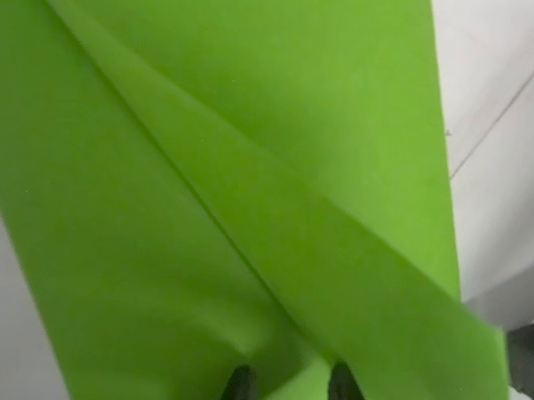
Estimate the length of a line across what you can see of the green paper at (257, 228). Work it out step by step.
Physical size ≈ 9.8 cm
Edges: (24, 272), (449, 193)
Apparent size = √((449 - 24)² + (272 - 193)²) = 432 px
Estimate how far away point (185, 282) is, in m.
0.09
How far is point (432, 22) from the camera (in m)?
0.10
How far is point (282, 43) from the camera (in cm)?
8.9
